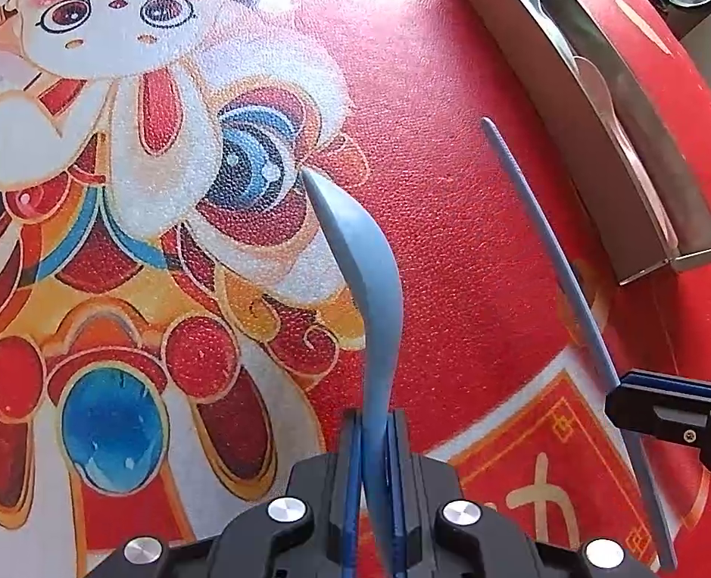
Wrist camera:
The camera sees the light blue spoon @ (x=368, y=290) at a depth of 11.5 centimeters.
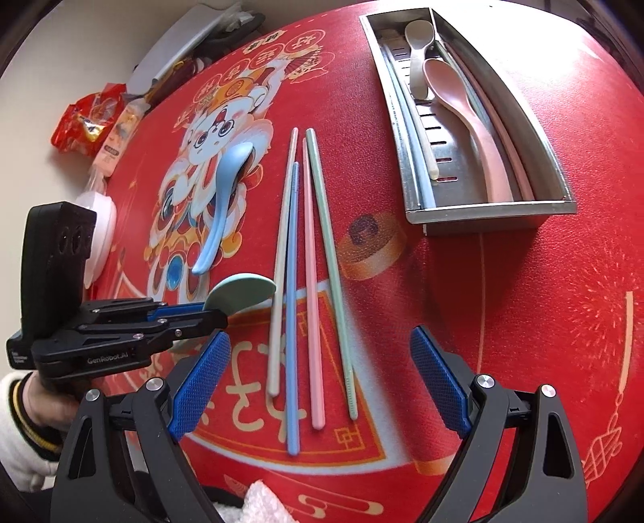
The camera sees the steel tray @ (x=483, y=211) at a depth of 9.3 centimeters.
